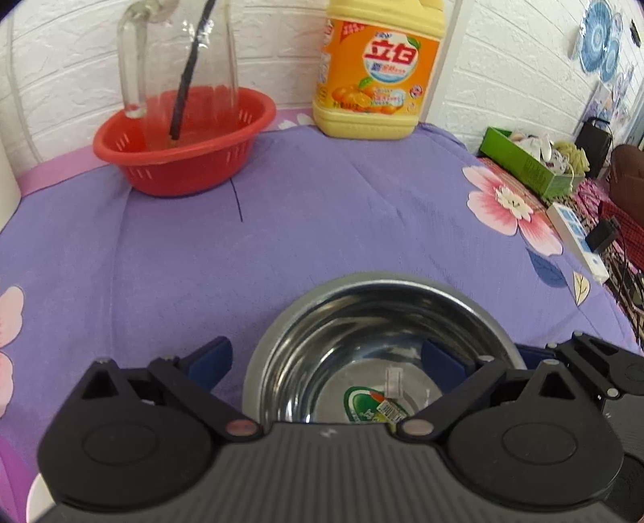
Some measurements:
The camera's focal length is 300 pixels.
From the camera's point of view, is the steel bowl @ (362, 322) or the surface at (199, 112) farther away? the surface at (199, 112)
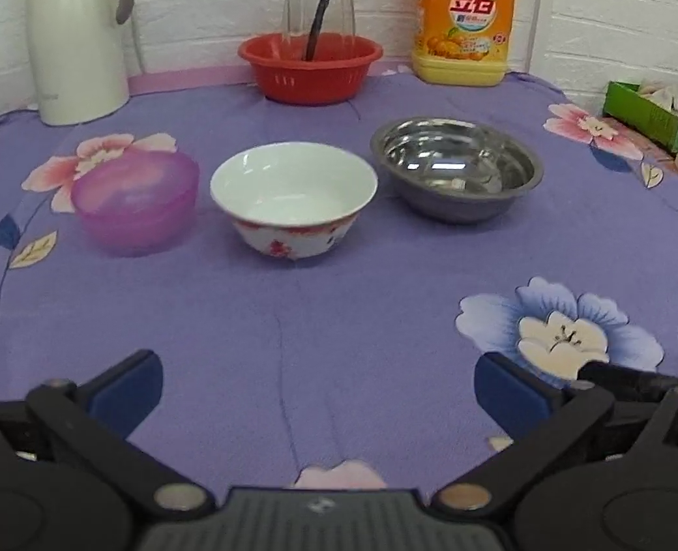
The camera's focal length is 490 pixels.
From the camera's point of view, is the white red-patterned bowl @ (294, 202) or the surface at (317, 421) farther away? the white red-patterned bowl @ (294, 202)
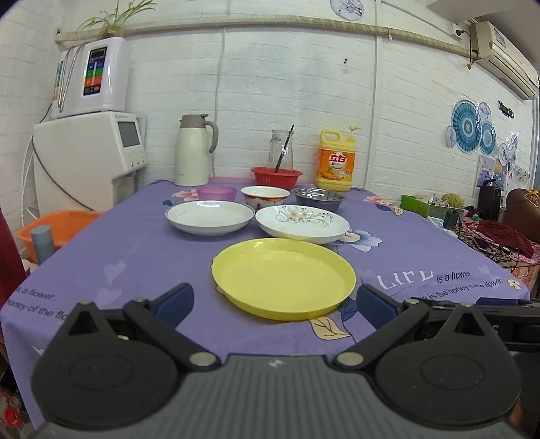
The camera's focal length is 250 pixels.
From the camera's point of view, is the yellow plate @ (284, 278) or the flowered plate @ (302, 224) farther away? the flowered plate
